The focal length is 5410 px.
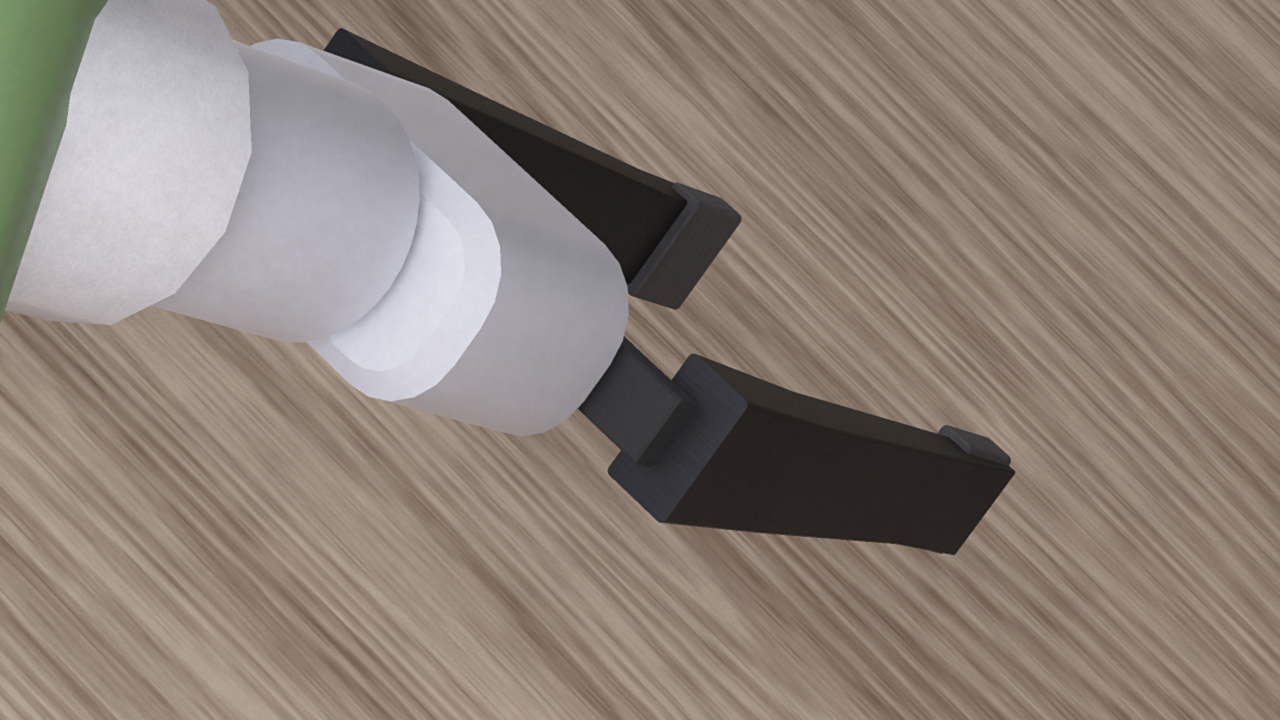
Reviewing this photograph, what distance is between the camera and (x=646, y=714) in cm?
112.8

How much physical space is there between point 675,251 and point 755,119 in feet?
0.533

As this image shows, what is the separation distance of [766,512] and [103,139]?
18.4 cm

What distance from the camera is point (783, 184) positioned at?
1.213 m

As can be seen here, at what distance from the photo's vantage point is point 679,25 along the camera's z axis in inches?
48.40

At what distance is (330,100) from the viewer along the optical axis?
88.5 centimetres

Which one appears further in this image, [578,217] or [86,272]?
[578,217]

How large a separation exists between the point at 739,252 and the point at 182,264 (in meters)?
0.365

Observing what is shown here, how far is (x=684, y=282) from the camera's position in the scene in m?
1.072

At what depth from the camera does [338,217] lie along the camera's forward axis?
88.0 centimetres

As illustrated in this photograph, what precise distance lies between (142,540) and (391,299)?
0.229 m

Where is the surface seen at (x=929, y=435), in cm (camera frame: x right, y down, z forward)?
(5.4, 1.4, 101.0)

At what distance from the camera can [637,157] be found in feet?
3.956

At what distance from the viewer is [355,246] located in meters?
0.886

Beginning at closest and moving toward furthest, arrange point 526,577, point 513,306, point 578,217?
point 513,306
point 578,217
point 526,577

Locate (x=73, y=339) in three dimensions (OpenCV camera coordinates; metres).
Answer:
(-0.119, -0.004, 1.139)

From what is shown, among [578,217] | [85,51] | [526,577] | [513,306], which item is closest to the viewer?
[85,51]

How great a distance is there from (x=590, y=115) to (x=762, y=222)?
4.5cm

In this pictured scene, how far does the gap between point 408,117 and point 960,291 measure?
308 millimetres

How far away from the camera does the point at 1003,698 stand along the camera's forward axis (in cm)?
115.4

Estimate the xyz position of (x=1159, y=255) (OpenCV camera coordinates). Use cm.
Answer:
(11.8, -2.4, 123.2)

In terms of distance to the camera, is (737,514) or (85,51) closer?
(85,51)
